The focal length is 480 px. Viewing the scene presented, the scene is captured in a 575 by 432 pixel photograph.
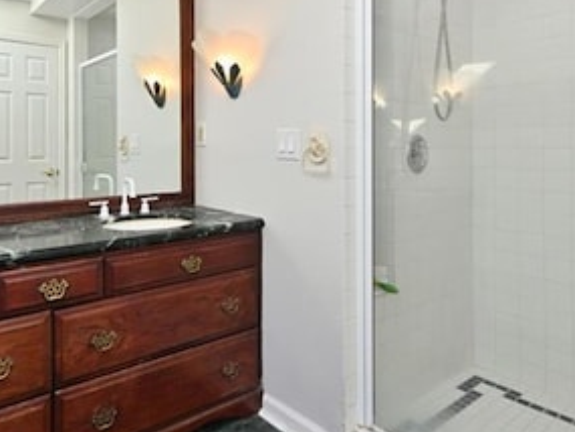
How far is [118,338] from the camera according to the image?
1700 mm

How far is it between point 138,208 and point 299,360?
3.42 feet

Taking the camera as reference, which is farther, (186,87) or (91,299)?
(186,87)

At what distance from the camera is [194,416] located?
2.00 m

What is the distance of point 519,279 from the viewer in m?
2.58

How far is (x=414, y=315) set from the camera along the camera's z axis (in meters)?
2.34

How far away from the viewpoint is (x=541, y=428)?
2336mm

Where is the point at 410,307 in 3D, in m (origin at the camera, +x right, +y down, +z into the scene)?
(0.51, 0.39, 2.31)

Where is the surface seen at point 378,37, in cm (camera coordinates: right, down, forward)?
(35, -74, 201)

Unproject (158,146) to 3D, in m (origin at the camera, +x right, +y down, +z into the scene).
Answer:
(-0.71, -0.38, 2.46)

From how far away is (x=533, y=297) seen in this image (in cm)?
255

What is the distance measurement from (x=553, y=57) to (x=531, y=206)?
68 cm

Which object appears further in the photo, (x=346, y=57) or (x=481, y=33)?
(x=481, y=33)

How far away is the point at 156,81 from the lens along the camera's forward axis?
243 cm

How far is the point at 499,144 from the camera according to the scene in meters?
2.42

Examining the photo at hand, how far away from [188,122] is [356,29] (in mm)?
1030

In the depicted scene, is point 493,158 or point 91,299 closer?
point 91,299

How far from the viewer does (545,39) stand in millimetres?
2282

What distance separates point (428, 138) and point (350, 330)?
0.94 metres

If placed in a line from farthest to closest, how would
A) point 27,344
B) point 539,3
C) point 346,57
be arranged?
1. point 539,3
2. point 346,57
3. point 27,344

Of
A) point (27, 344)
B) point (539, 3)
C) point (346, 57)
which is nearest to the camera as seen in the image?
point (27, 344)

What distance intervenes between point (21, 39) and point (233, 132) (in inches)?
41.9

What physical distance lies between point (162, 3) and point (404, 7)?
1222 mm
